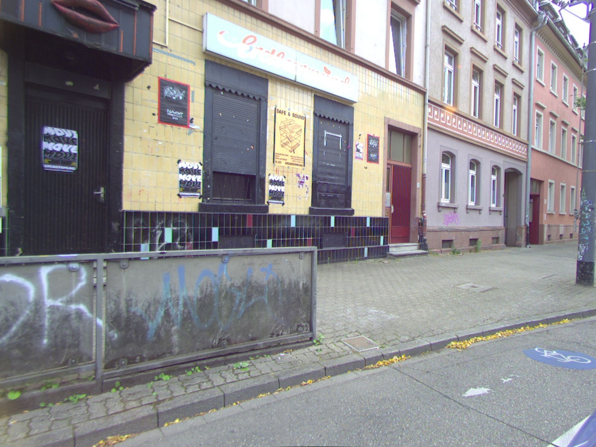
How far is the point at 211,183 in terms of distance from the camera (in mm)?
6985

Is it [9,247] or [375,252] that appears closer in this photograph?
[9,247]

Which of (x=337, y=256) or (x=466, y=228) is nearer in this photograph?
(x=337, y=256)

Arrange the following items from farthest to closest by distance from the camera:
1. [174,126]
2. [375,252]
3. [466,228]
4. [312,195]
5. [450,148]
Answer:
[466,228]
[450,148]
[375,252]
[312,195]
[174,126]

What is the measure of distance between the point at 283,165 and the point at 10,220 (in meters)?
4.70

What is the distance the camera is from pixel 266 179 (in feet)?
25.3

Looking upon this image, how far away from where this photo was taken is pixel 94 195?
5888mm

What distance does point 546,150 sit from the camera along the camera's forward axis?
64.5 feet

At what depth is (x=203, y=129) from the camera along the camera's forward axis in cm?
682

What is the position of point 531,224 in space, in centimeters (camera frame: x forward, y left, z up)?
(1796, -1172, -4)

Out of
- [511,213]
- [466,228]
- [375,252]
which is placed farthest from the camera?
[511,213]

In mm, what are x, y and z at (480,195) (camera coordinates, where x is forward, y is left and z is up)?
(14646, -7420, 1078)

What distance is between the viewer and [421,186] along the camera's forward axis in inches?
460

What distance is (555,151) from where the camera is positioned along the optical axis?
20.5 meters

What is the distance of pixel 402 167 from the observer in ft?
36.9

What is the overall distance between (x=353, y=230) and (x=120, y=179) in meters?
5.54

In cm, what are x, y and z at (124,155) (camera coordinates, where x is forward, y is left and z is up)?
(596, 273, 103)

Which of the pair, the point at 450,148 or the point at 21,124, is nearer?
the point at 21,124

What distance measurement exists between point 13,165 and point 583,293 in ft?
32.0

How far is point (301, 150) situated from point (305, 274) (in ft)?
9.15

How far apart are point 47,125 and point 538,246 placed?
20.0 metres

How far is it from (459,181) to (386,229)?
15.9 ft

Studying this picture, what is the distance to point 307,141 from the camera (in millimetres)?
8481
